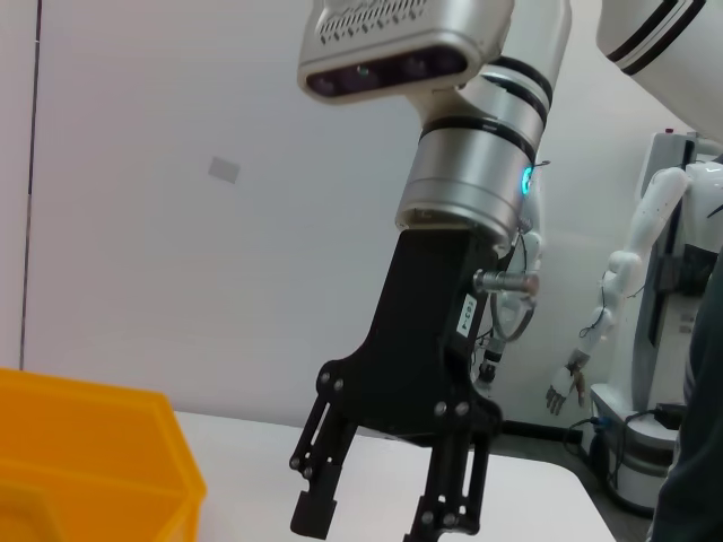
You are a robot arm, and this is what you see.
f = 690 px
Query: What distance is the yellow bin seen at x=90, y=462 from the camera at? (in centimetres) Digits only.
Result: 45.1
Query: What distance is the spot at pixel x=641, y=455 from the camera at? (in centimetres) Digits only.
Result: 231.7
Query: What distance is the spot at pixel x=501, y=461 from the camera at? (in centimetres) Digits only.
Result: 70.3
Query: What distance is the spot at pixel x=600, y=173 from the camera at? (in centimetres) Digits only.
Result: 262.7
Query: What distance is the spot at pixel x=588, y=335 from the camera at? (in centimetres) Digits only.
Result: 232.2
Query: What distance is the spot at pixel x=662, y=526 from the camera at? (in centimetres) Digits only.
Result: 153.4
